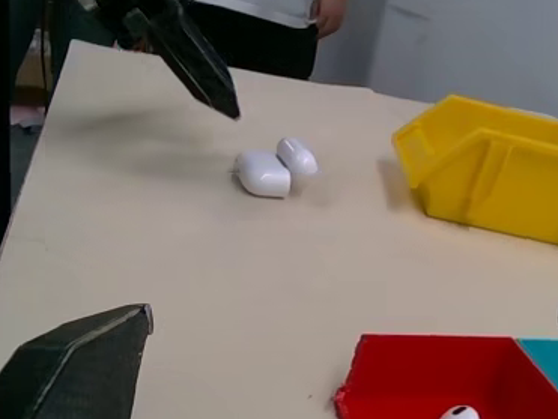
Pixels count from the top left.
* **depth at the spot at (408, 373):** 9.4 inches
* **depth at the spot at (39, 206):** 14.2 inches
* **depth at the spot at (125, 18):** 15.1 inches
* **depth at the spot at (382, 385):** 9.4 inches
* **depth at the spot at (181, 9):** 15.1 inches
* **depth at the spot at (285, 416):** 9.6 inches
